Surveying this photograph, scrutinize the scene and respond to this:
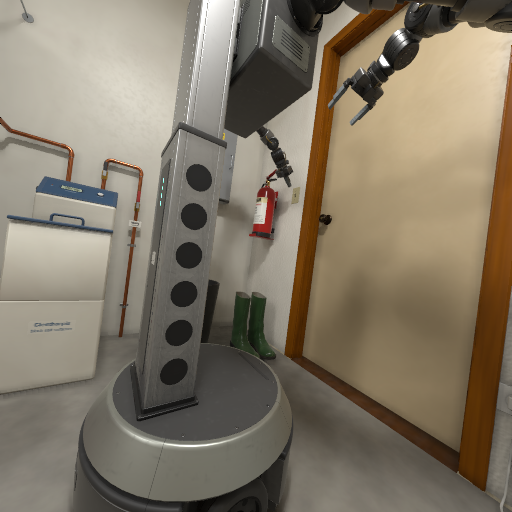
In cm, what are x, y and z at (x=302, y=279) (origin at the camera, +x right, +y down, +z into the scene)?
(30.3, 15.3, 140.8)

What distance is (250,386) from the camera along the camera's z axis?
63.1cm

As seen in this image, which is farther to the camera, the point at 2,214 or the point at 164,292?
the point at 2,214

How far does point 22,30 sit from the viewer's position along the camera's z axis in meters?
1.105

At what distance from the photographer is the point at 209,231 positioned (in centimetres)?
52.5

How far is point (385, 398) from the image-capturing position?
3.308ft

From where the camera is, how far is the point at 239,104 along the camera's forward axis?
67.5 cm

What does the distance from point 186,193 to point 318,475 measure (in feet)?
2.926

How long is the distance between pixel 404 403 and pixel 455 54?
1525 millimetres

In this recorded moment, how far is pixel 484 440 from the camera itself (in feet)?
2.229

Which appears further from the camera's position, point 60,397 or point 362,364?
point 362,364

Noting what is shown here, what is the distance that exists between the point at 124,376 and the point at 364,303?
3.555 feet

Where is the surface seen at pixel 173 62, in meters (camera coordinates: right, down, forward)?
(-0.573, -1.344, 1.500)

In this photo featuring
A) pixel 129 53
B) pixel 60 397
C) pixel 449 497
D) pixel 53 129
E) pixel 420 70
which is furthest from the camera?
pixel 129 53

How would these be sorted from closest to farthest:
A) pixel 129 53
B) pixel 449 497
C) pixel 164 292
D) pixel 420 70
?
pixel 164 292, pixel 449 497, pixel 420 70, pixel 129 53

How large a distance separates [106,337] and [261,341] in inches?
38.93

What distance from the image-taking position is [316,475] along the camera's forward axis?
0.652 m

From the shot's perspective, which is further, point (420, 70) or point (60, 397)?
point (420, 70)

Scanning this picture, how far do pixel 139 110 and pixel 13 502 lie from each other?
1.782m

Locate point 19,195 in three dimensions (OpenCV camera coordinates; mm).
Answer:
(-1248, -319, 1140)

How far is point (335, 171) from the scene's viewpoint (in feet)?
4.536

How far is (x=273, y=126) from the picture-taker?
1879 millimetres

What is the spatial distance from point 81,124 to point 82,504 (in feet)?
5.409
